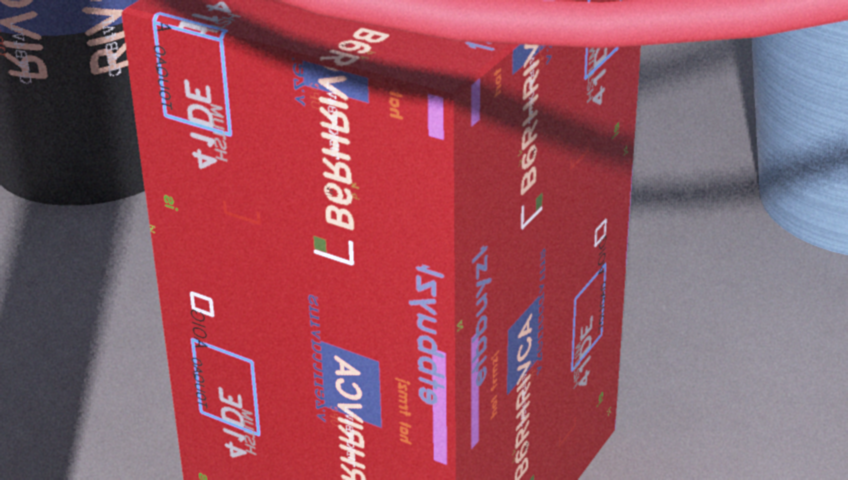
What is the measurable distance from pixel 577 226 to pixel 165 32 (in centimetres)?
9.1

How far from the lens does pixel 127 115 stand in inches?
17.85

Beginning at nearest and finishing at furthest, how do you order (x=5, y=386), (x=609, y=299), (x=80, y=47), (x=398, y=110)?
(x=398, y=110) < (x=609, y=299) < (x=5, y=386) < (x=80, y=47)

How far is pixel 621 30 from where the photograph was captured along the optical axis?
0.585ft

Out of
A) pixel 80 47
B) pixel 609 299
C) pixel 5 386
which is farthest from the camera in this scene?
pixel 80 47

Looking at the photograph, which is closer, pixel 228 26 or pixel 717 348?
pixel 228 26

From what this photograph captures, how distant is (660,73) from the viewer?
1.728 feet

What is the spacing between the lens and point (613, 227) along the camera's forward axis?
0.334 metres

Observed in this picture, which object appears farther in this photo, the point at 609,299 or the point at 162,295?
the point at 609,299

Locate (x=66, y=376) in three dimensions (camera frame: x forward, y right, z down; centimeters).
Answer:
(39.6, -8.9, 3.4)

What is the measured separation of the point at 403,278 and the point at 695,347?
0.146 m

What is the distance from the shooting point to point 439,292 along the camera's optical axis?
0.274 m

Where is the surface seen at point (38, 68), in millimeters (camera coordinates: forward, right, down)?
(438, -107, -48)

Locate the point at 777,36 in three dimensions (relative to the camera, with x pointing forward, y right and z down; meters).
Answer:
(0.411, 0.092, -0.053)

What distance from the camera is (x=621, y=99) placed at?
0.318 meters

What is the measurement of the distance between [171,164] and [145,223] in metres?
0.164

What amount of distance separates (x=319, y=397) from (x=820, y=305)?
0.168 meters

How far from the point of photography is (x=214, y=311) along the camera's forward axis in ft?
1.012

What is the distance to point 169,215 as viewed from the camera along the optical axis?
0.301 metres

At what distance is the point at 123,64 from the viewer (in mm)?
445

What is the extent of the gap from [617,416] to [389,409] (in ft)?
0.327

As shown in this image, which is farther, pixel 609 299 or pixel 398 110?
pixel 609 299

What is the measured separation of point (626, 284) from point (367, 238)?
0.533ft
